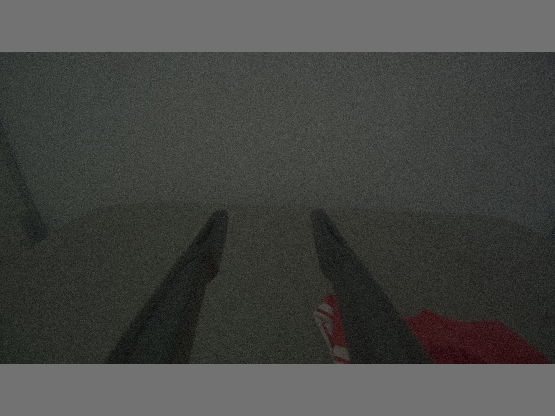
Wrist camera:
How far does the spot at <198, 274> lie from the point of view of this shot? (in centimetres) Roughly 7.2 cm.
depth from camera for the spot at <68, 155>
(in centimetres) Roughly 59.5 cm.
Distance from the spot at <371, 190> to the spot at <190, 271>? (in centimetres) Roughly 71.0 cm.
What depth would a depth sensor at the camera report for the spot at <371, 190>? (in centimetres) Roughly 69.3 cm.
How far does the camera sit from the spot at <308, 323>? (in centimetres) Roughly 23.8 cm.
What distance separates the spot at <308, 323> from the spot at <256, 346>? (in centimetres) Roughly 6.3 cm.
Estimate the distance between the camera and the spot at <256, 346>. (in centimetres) Roughly 21.3 cm.
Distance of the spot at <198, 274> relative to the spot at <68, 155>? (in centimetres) Roughly 79.3 cm.
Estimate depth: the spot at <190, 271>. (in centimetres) Roughly 7.0 cm.
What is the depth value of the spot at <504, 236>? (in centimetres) Roughly 43.8 cm.
